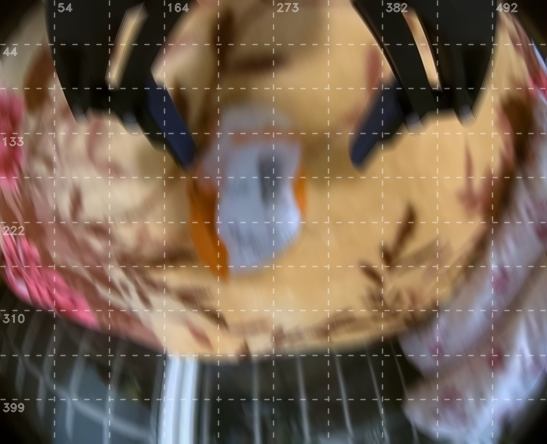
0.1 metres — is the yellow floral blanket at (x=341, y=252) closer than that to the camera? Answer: no
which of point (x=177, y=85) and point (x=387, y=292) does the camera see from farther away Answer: point (x=387, y=292)
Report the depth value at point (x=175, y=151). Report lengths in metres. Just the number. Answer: 0.089
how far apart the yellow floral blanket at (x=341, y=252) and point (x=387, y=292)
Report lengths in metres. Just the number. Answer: 0.114
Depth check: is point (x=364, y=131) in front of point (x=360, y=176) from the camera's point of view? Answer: yes
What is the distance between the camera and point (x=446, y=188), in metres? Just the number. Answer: 0.145
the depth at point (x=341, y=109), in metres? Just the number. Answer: 0.117
